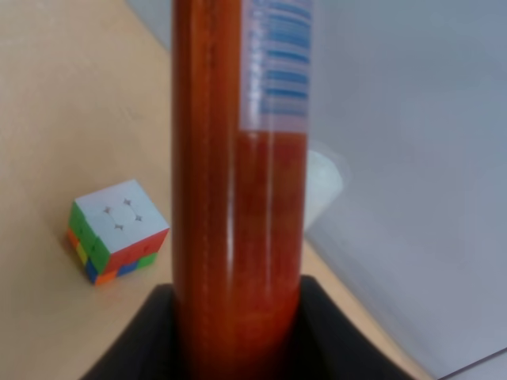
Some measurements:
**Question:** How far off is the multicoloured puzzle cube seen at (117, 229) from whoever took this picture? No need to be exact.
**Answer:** It's roughly 15 inches from the lens.

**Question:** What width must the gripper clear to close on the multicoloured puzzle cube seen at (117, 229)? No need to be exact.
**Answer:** I'd put it at 3 inches.

